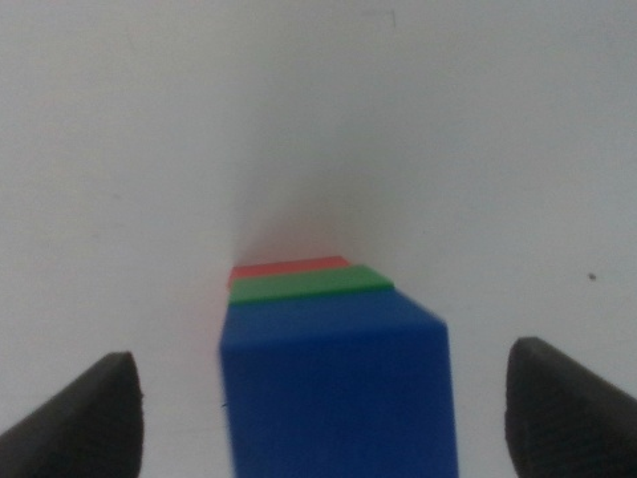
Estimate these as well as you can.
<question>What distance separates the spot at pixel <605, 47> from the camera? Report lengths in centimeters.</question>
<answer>27.1</answer>
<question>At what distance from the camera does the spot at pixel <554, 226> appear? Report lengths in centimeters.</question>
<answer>27.2</answer>
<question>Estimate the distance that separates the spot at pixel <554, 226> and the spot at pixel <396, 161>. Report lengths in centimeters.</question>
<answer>7.8</answer>
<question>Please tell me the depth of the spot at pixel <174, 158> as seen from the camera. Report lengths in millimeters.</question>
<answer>244</answer>
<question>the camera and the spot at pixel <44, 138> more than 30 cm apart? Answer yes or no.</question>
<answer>No.</answer>
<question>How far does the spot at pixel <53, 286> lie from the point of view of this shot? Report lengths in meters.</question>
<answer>0.239</answer>
